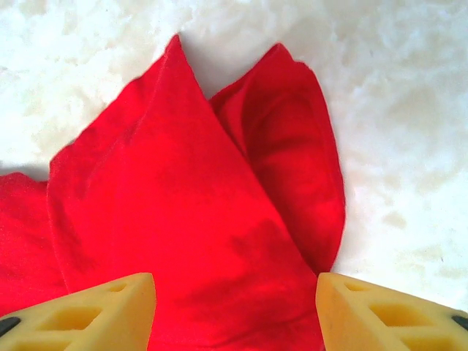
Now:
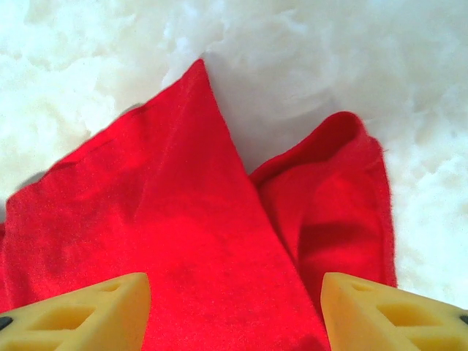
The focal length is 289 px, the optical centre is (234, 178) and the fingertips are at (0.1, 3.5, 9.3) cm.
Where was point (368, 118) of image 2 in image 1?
[302, 54]
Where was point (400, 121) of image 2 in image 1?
[328, 51]
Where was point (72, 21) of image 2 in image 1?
[90, 28]
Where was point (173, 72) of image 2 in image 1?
[160, 49]
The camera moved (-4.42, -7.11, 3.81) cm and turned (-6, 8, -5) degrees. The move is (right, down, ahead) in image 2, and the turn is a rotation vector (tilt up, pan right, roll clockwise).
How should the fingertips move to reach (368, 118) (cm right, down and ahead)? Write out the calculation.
Same point in image 1: (302, 54)
Lens distortion: small
Without the rotation = (302, 54) rotated by (6, -8, 5) degrees = (275, 25)
Parallax in x = 275 - 368 = -93 px
Pixels from centre = 275 - 234 = 41 px
Depth = (focal length * move right - pixels from centre * move ahead) / parallax = (289 * (-4.42) - 41 * 3.81) / (-93) = (-1277.38 - 156.21) / (-93) = -1433.59 / (-93) = 15.4 cm
Right of the camera = (x - centre x) * depth / focal length = (368 - 234) * 15.4 / 289 = 7.1 cm
Down from the camera = (y - centre y) * depth / focal length = (118 - 178) * 15.4 / 289 = -3.2 cm
Offset = (right, down, depth) - fingertips = (7.1, -3.2, 15.4) - (0.1, 3.5, 9.3) = (7.0, -6.7, 6.1) cm
Would closing now pinch that exact spot? no
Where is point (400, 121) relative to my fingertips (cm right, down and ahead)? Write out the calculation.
Same point in image 1: (328, 51)
Lens distortion: small
Without the rotation = (328, 51) rotated by (6, -8, 5) degrees = (301, 26)
Parallax in x = 301 - 400 = -99 px
Pixels from centre = 301 - 234 = 67 px
Depth = (focal length * move right - pixels from centre * move ahead) / parallax = (289 * (-4.42) - 67 * 3.81) / (-99) = (-1277.38 - 255.27) / (-99) = -1532.65 / (-99) = 15.5 cm
Right of the camera = (x - centre x) * depth / focal length = (400 - 234) * 15.5 / 289 = 8.9 cm
Down from the camera = (y - centre y) * depth / focal length = (121 - 178) * 15.5 / 289 = -3.1 cm
Offset = (right, down, depth) - fingertips = (8.9, -3.1, 15.5) - (0.1, 3.5, 9.3) = (8.8, -6.6, 6.2) cm
Would closing now pinch that exact spot? no
